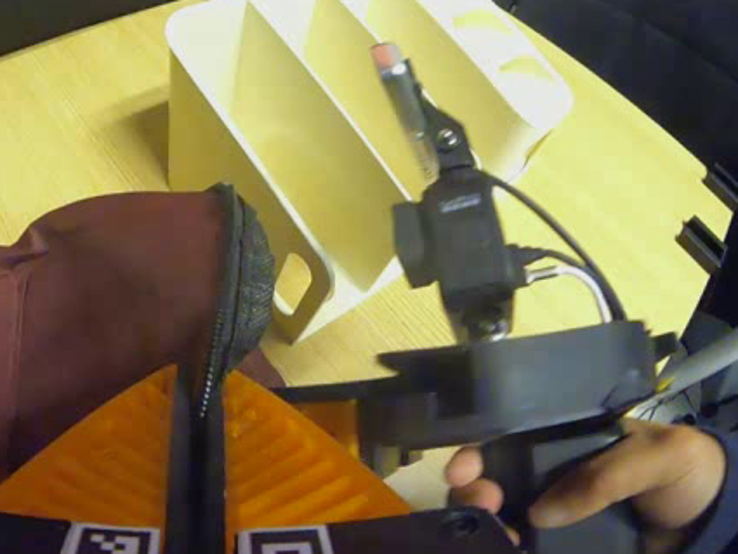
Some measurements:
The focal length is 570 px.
Of the point at 271,417 and the point at 299,63, the one sitting further away is the point at 299,63.
The real-world distance between the point at 377,105 and the point at 303,141 is approximately 3.5 inches.
The depth of the point at 303,141 is 17.4 inches.
